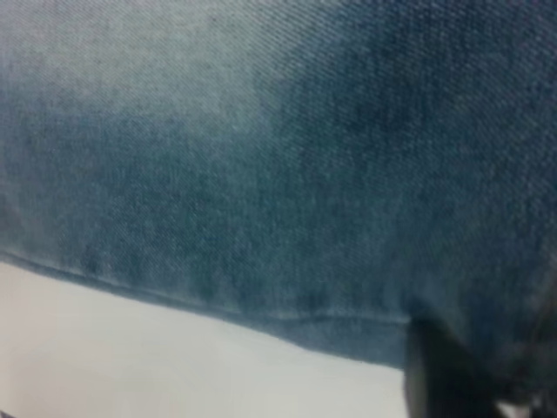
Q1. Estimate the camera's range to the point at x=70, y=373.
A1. around 23.8 centimeters

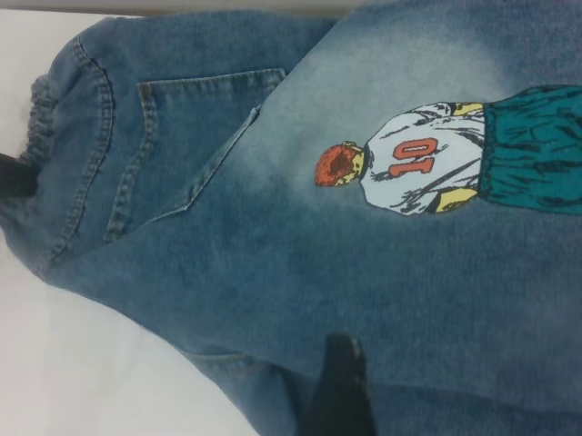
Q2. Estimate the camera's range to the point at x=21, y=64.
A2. around 55.4 centimeters

